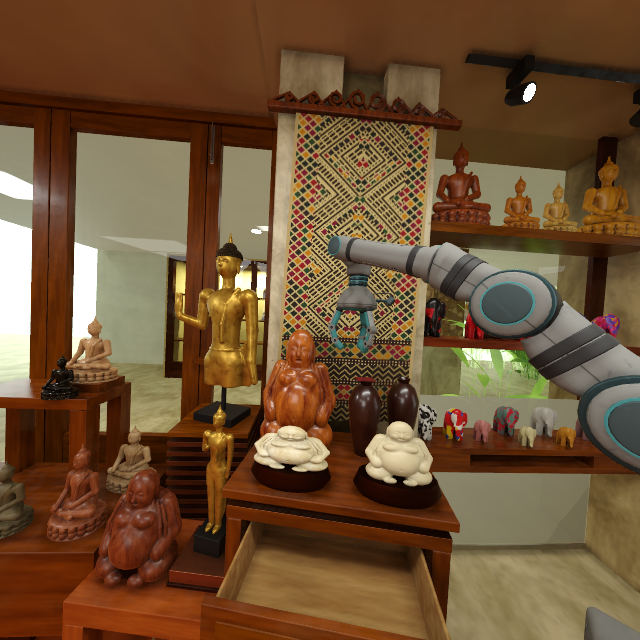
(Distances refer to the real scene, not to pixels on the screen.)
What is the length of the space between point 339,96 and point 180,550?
1854 mm

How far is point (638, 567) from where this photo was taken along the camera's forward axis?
3.835 feet

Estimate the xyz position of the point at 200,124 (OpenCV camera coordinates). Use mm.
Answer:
(-695, -1137, 1338)

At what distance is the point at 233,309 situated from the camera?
1.094 meters

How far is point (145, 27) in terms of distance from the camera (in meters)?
0.940

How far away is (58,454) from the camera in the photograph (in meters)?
1.346

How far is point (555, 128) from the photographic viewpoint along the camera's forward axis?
1262 millimetres

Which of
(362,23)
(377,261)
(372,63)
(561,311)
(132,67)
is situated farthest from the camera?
(132,67)

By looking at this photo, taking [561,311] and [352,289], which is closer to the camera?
[561,311]

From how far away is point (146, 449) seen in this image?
1153mm

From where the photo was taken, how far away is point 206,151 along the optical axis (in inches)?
52.94

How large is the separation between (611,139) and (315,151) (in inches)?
67.94

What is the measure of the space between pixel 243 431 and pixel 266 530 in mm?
396

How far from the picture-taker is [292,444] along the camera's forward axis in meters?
0.635

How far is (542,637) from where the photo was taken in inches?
38.63

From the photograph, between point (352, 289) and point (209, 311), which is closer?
point (352, 289)

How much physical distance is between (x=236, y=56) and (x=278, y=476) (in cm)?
167.2

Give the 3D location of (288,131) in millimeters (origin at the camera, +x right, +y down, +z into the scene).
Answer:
(-131, -787, 960)

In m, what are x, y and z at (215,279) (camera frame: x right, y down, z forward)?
(-0.622, -0.241, 1.370)

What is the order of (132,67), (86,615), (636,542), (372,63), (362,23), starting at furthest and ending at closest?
1. (636,542)
2. (132,67)
3. (372,63)
4. (362,23)
5. (86,615)

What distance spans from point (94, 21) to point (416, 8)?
1.259 m

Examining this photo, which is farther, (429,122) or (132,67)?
(132,67)

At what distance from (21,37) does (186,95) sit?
24.68 inches
